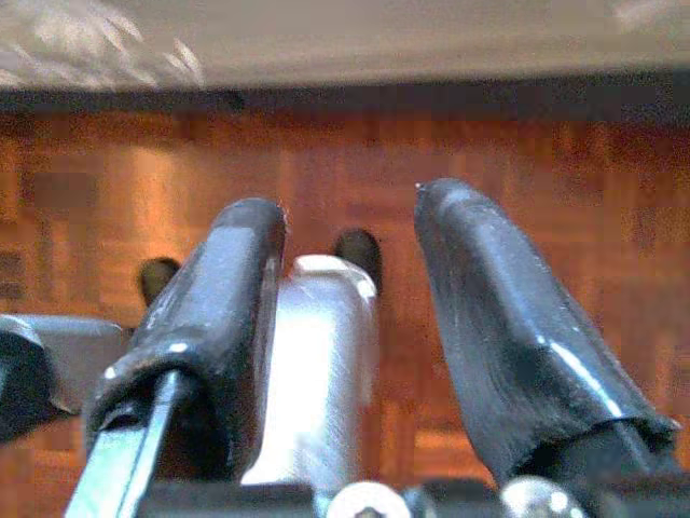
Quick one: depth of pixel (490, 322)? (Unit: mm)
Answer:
62 millimeters
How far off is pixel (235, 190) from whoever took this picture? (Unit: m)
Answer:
0.670 meters
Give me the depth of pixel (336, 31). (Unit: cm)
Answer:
35.8 centimeters
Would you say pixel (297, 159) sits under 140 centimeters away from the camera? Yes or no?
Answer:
yes
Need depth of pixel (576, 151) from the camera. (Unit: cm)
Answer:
63.4 centimeters
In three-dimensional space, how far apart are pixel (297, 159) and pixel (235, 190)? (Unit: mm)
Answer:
107 millimeters
